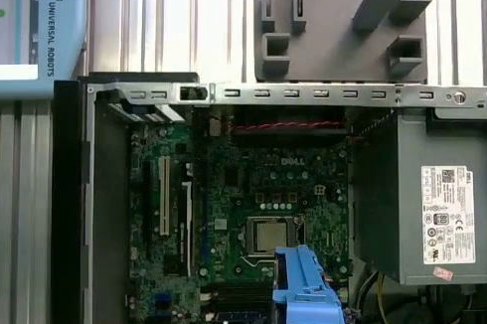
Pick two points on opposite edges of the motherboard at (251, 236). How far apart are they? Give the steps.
Physical span ~ 24.4 cm
Edge pixels: (130, 235), (349, 238)
Apparent span = sqrt((349 - 130)**2 + (238 - 235)**2) = 219 px
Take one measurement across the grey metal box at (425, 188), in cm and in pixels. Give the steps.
Physical span ~ 13.3 cm
Edge pixels: (424, 115), (428, 284)
Apparent span = sqrt((428 - 424)**2 + (284 - 115)**2) = 169 px
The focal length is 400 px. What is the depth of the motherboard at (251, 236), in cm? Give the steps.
Depth = focal length * physical span / apparent span = 400 * 24.4 / 219 = 44.6 cm
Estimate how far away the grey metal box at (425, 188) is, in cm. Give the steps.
Depth = focal length * physical span / apparent span = 400 * 13.3 / 169 = 31.5 cm
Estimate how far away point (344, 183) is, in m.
0.450
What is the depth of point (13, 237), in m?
0.444
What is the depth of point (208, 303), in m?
0.423
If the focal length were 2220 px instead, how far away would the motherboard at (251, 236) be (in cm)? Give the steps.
Depth = focal length * physical span / apparent span = 2220 * 24.4 / 219 = 247.3 cm
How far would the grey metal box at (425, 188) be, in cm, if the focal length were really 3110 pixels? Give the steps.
Depth = focal length * physical span / apparent span = 3110 * 13.3 / 169 = 244.8 cm
